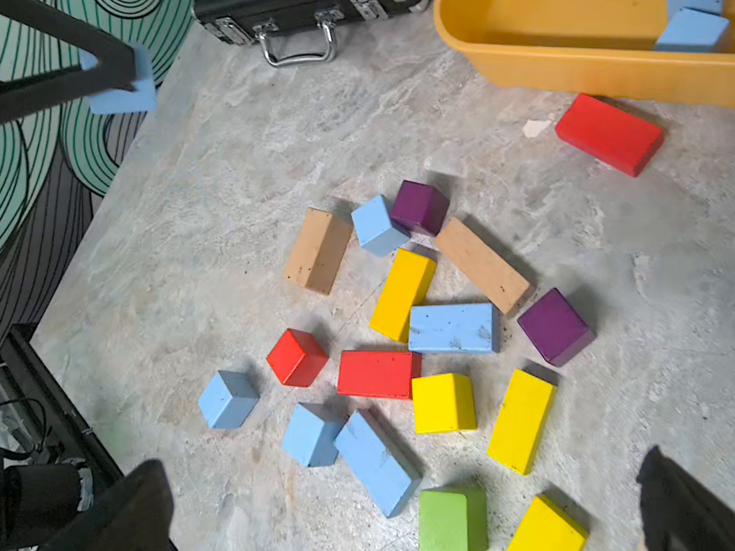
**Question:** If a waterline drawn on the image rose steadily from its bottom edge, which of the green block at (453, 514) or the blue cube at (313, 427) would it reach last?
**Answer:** the blue cube

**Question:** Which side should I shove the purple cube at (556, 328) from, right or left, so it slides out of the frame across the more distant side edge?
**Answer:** right

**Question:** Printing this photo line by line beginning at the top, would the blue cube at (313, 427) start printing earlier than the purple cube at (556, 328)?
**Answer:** no

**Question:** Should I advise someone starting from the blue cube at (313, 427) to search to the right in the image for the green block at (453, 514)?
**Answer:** yes

